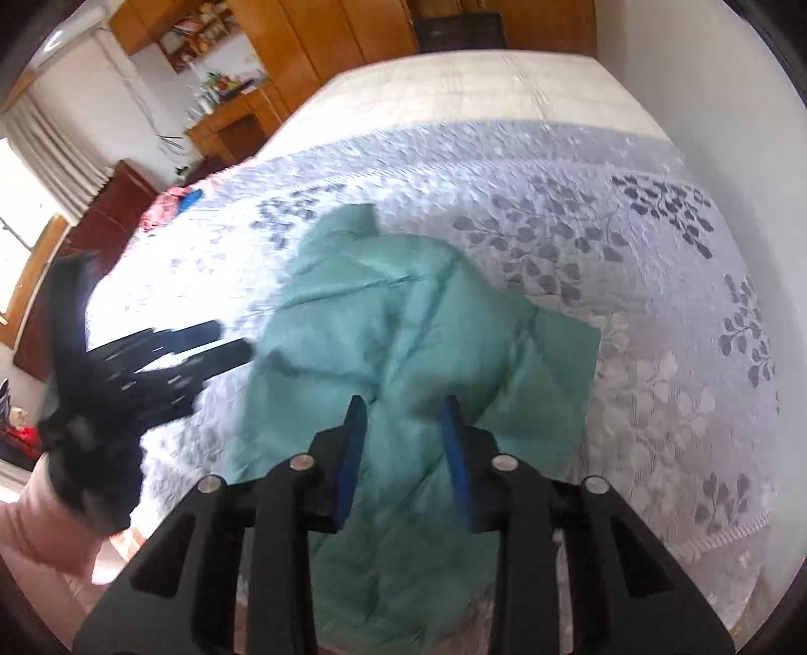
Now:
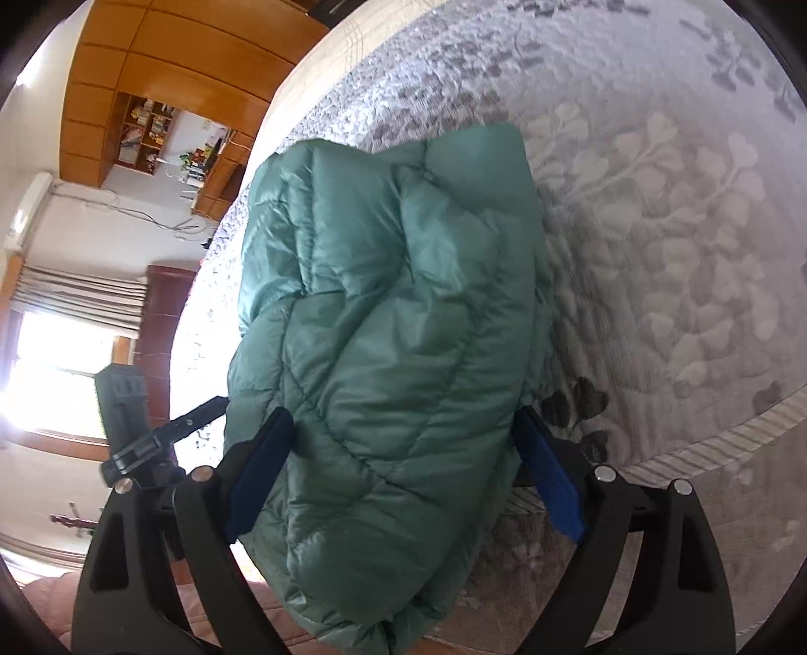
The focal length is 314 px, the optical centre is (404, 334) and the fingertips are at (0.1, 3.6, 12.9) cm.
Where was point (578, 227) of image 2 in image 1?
[591, 415]
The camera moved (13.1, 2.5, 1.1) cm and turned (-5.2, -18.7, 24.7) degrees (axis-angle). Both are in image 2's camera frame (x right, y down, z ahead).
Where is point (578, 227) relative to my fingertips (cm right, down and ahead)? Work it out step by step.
Match in image 1: (591, 415)
Lens distortion: too large to triangulate
Depth by eye ~ 15.0 cm
Right of the camera ~ 9.8 cm
Down from the camera ~ -6.0 cm
From the fingertips = (right, down, depth) - fingertips = (9.8, -6.0, 15.0) - (0.1, 3.6, 12.9) = (9.7, -9.6, 2.1) cm
Is that point where the fingertips would close? no
